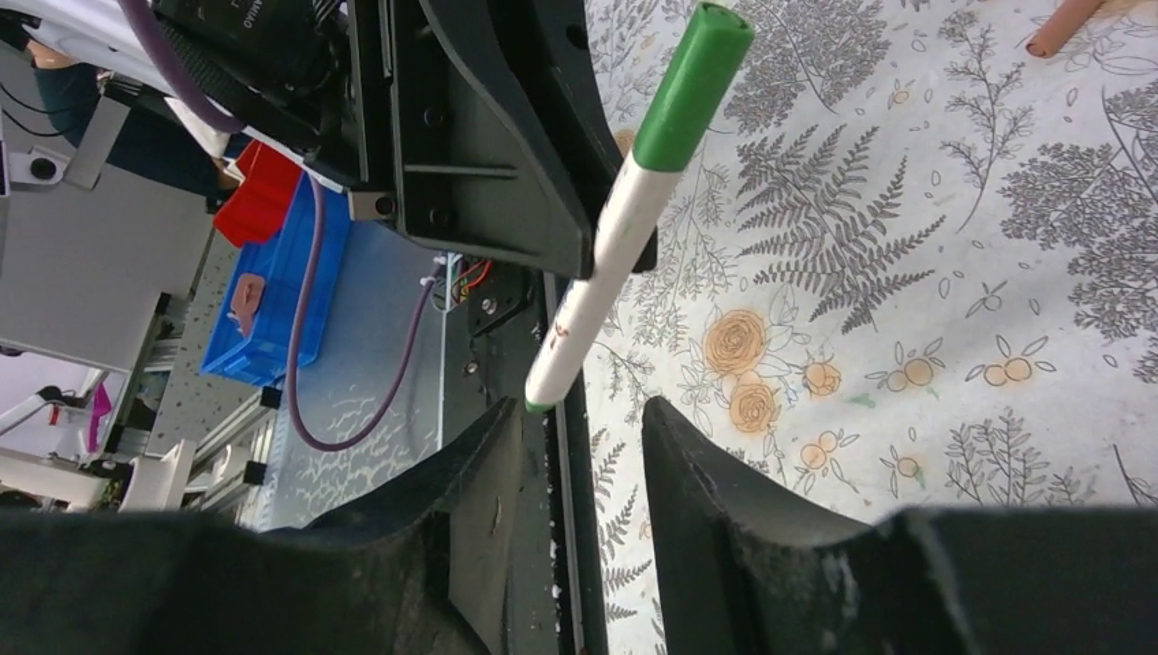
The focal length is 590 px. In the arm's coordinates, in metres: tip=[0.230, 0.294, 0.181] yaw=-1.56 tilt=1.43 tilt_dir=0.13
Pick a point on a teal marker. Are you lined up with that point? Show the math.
Teal marker: pixel (717, 37)
Where the gripper would land if lowered straight down: (850, 516)
Error right in the picture: about 0.068 m (as if seen from straight overhead; perspective puts the point's pixel left of the landing spot)
Error up in the picture: about 0.038 m
Picture right, in the arm's axes = (cos(yaw), sin(yaw)) = (cos(-1.56), sin(-1.56)) = (0.011, -1.000)
Picture up, in the arm's axes = (-sin(yaw), cos(yaw)) = (1.000, 0.011)
Move = error right * picture right + error up * picture up = 0.068 * (0.011, -1.000) + 0.038 * (1.000, 0.011) = (0.039, -0.068) m
Goal = tip + move = (0.230, 0.294) + (0.039, -0.068) = (0.269, 0.226) m
Length of the move = sqrt(0.039^2 + (-0.068)^2) = 0.078 m
Lined up (within 0.02 m)? 0.078 >= 0.02, so no
